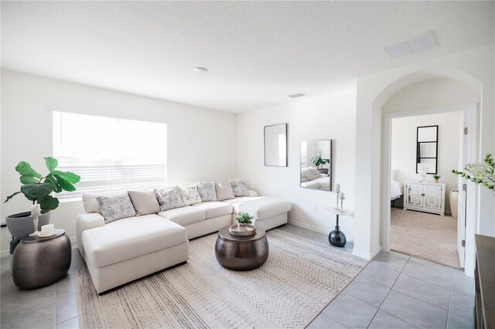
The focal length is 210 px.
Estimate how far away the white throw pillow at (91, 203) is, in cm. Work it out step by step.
Edge pixels: (91, 193), (91, 213)
Actual span ≈ 28.4 cm
Span in pixels = 213 - 193 = 20 px
Distance from the camera = focal length × actual span / span in pixels = 210 × 28.4 / 20 = 298.2 cm
